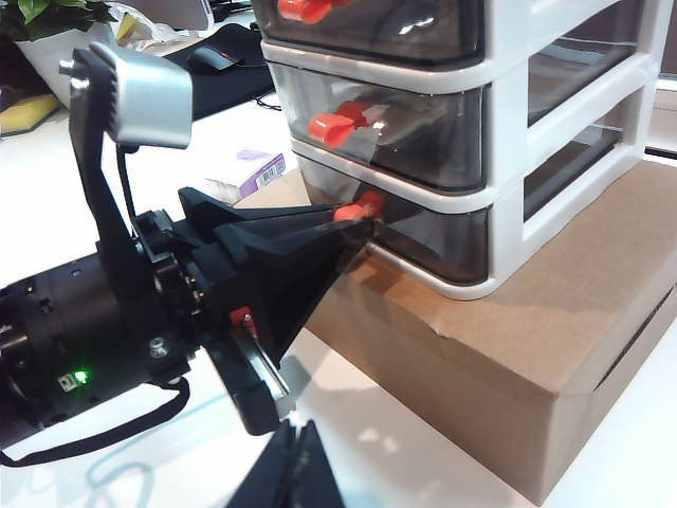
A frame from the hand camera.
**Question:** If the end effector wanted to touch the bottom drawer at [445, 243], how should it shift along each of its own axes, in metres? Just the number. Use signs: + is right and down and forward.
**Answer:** [+0.051, +0.024, +0.119]

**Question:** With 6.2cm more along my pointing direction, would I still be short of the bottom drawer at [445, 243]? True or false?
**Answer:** true

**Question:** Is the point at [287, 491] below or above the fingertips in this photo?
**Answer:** below

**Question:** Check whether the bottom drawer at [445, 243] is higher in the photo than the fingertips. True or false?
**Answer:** true

